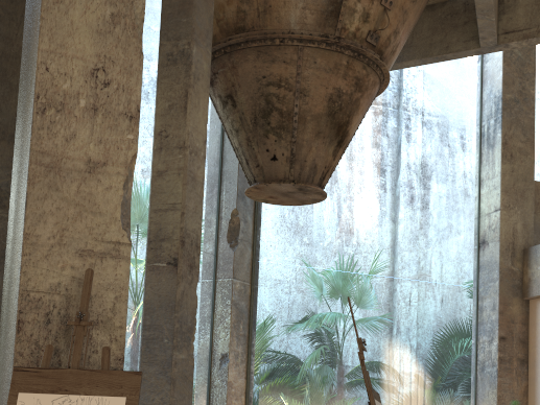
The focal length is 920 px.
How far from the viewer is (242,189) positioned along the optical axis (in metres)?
11.9

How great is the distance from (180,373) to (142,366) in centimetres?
30

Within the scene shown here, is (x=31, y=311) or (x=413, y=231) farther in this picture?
(x=413, y=231)

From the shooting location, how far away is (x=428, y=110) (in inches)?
2244

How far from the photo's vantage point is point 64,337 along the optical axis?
5208 mm

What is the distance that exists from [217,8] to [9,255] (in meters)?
3.84

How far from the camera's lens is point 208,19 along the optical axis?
25.5 ft

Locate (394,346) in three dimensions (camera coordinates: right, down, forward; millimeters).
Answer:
(7440, 8563, 54265)

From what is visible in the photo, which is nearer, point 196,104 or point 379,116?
point 196,104

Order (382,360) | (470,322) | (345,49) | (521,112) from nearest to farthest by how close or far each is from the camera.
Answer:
(345,49) < (521,112) < (382,360) < (470,322)

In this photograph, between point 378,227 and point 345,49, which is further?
point 378,227

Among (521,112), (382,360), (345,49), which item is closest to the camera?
(345,49)

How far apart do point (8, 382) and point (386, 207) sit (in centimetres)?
5119

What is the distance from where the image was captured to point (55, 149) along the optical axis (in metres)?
5.45

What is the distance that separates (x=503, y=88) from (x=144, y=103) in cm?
3641

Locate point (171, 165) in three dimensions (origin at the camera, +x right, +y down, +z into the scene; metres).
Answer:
(-0.77, -0.28, 7.29)

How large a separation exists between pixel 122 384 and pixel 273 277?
155ft

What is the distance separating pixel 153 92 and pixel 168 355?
137 ft

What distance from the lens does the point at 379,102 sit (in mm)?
56901

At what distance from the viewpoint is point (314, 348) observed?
51.7 m

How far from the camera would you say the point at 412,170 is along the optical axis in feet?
187

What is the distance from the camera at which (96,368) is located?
17.2 ft

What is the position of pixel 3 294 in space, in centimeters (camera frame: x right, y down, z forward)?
(-177, 62, 610)
